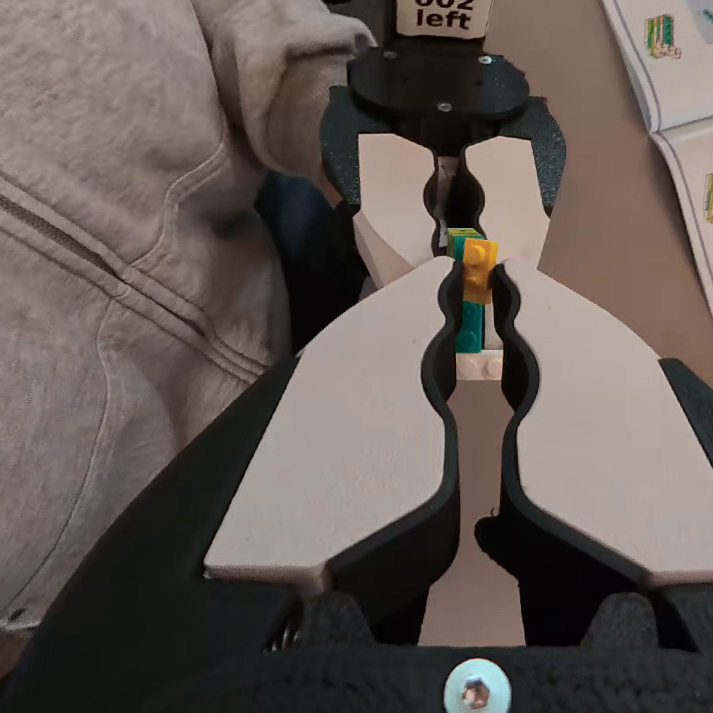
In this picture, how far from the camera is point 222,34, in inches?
approx. 10.8in

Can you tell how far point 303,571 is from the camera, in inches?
approx. 2.7in

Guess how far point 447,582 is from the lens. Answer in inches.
approx. 12.0in

